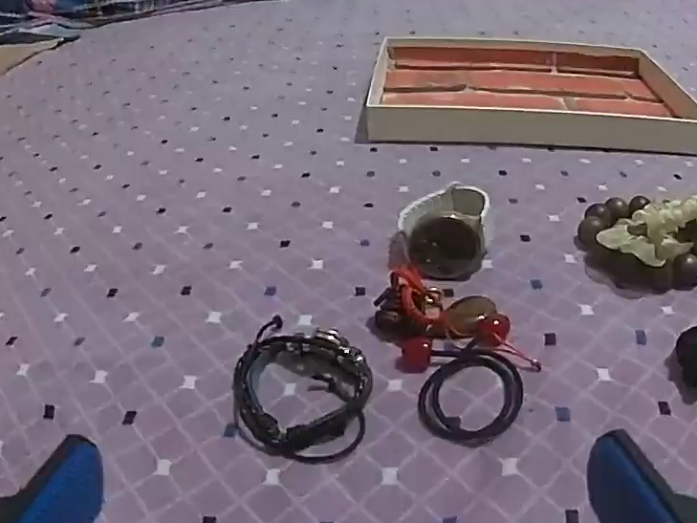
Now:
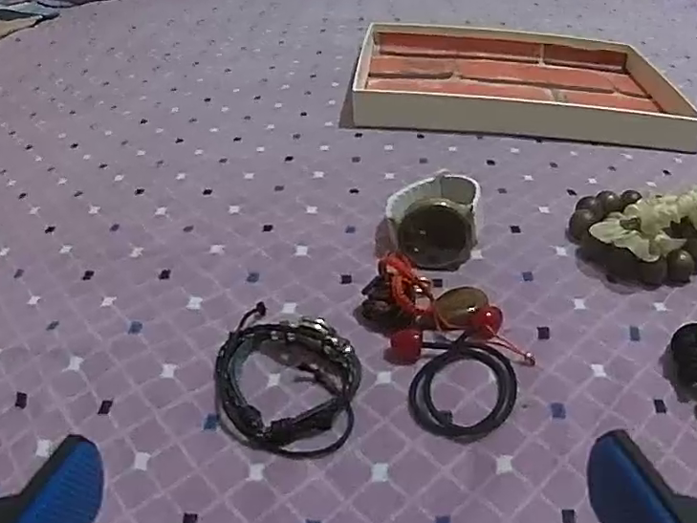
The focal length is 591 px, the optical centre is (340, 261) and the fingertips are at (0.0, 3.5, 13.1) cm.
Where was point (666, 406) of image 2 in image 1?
[671, 408]
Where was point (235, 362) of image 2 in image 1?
[253, 373]
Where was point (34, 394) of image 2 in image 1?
[61, 406]
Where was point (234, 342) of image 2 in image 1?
[252, 354]
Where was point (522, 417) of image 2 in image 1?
[528, 421]
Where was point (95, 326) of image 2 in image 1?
[118, 341]
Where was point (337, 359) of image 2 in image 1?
[350, 369]
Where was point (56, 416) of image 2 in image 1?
[82, 426]
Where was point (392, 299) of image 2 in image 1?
[403, 310]
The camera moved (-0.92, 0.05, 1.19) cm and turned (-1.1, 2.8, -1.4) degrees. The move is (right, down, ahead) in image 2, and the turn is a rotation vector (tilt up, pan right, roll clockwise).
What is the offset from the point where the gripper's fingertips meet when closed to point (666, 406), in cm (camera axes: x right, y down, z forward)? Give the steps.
In image 1: (671, 408)
Lens distortion: significant, but it mostly cancels in the depth
Corrected for the turn = (671, 408) rotated by (1.1, -2.8, 1.4) degrees = (629, 400)
Disparity in x = 629 - 666 = -37 px
Pixels from centre = 629 - 340 = 289 px
Depth = (focal length × move right - pixels from centre × move ahead) / disparity = (591 × (-0.92) - 289 × 1.19) / (-37) = (-543.72 - 343.91) / (-37) = -887.63 / (-37) = 24.0 cm
Right of the camera ≈ 15.3 cm
Down from the camera ≈ 6.8 cm
Offset = (right, down, depth) - fingertips = (15.3, 6.8, 24.0) - (0.0, 3.5, 13.1) = (15.3, 3.3, 10.9) cm
Would the fingertips close on that exact spot? no
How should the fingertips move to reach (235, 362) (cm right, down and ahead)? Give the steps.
In image 1: (253, 373)
Lens distortion: small
Corrected for the turn = (253, 373) rotated by (1.1, -2.8, 1.4) degrees = (221, 360)
Disparity in x = 221 - 235 = -14 px
Pixels from centre = 221 - 340 = -119 px
Depth = (focal length × move right - pixels from centre × move ahead) / disparity = (591 × (-0.92) - (-119) × 1.19) / (-14) = (-543.72 - (-141.61)) / (-14) = -402.11 / (-14) = 28.7 cm
Right of the camera = (x - centre x) × depth / focal length = (235 - 340) × 28.7 / 591 = -5.1 cm
Down from the camera = (y - centre y) × depth / focal length = (362 - 261) × 28.7 / 591 = 4.9 cm
Offset = (right, down, depth) - fingertips = (-5.1, 4.9, 28.7) - (0.0, 3.5, 13.1) = (-5.1, 1.4, 15.6) cm
Would the fingertips close on that exact spot? no
